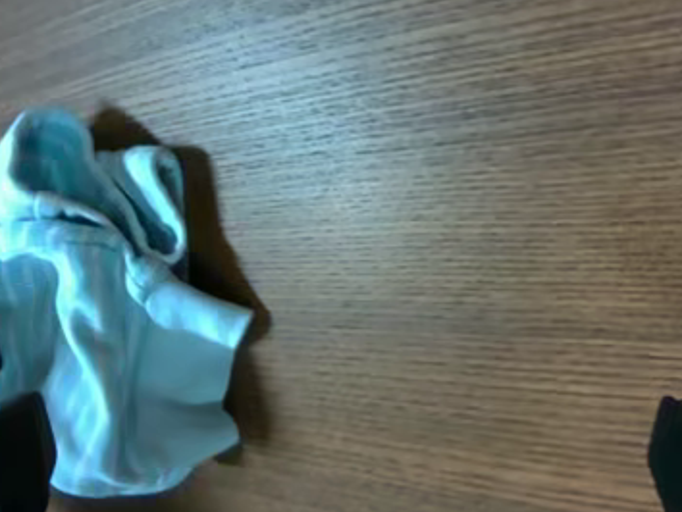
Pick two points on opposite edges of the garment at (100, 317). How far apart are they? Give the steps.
Physical span ≈ 13.9 cm
Edges: (10, 128), (179, 480)
Apparent span = √((179 - 10)² + (480 - 128)²) = 390 px
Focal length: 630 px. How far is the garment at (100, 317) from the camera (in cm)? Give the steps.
Depth = focal length · physical span / apparent span = 630 · 13.9 / 390 = 22.5 cm
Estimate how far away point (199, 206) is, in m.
0.226
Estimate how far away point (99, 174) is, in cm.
22.6
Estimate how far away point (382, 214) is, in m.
0.190
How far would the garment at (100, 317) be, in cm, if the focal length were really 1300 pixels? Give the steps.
Depth = focal length · physical span / apparent span = 1300 · 13.9 / 390 = 46.3 cm
